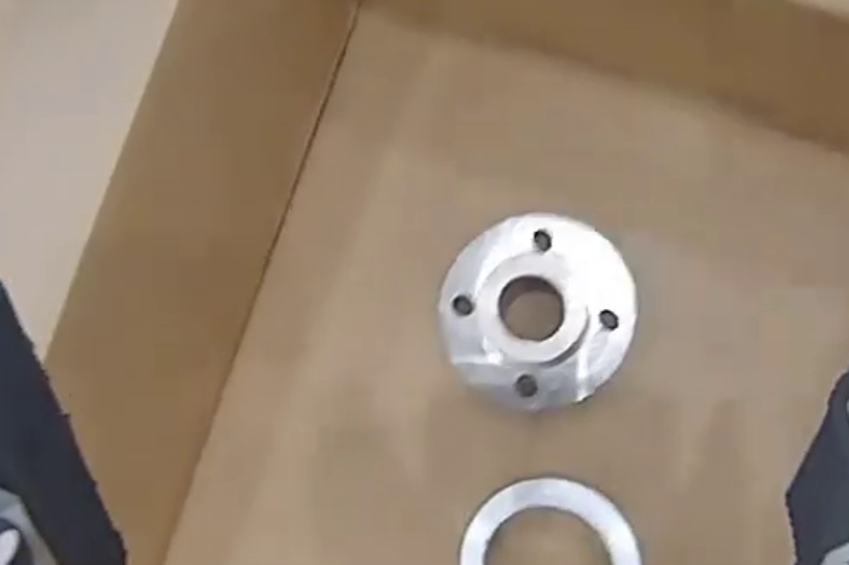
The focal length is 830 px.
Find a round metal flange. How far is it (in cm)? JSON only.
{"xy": [545, 260], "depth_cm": 22.1}
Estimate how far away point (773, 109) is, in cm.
22.3
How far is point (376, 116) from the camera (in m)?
0.26
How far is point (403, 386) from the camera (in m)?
0.25
